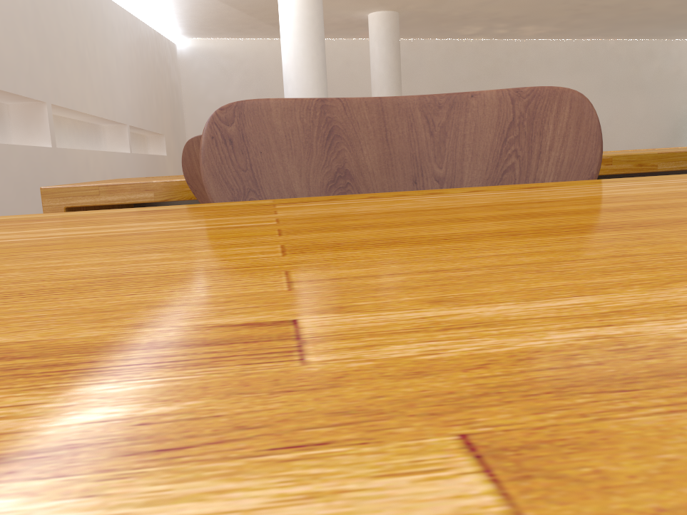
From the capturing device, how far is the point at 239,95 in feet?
33.5

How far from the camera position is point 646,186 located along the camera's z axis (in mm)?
370

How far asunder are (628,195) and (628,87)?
12.0 m

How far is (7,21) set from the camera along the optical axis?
3208 mm

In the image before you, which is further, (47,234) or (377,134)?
(377,134)

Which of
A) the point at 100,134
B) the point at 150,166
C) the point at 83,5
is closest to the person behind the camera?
the point at 83,5

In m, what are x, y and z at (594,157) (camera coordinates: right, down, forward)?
(0.25, -0.10, 0.62)

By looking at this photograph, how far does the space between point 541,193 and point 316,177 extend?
0.28 meters

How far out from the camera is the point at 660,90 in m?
11.0

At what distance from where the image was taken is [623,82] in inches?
430

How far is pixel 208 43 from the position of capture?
10.0 m

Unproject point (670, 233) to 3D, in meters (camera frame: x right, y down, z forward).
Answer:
(0.09, -0.01, 0.18)

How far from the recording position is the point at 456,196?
1.23 feet

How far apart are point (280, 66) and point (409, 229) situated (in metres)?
10.5

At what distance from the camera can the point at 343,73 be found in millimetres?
10344

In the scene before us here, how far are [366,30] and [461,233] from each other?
10.2 meters

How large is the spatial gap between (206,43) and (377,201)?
1045 centimetres

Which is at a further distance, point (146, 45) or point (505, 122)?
point (146, 45)

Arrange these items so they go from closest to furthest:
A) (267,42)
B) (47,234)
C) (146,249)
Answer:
(146,249) → (47,234) → (267,42)

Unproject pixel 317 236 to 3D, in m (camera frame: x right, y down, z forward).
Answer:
(-0.01, -0.01, 0.22)

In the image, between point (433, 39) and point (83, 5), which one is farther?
point (433, 39)

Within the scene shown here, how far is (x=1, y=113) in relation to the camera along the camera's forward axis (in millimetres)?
3591

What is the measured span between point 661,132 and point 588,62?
1837 mm
